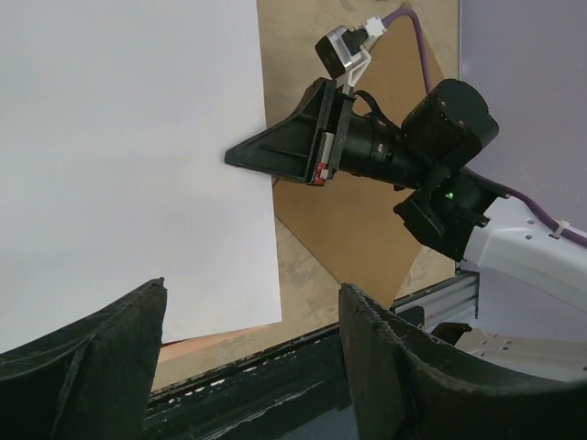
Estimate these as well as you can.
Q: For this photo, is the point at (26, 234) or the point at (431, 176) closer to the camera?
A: The point at (26, 234).
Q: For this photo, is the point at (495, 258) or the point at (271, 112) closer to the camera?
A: The point at (495, 258).
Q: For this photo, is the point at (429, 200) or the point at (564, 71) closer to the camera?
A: The point at (429, 200).
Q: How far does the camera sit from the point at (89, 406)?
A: 0.080 m.
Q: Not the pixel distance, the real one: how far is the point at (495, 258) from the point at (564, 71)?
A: 0.477 m.
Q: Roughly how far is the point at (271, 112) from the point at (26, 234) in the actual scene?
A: 0.291 m.
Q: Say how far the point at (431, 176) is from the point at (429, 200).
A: 0.023 m.
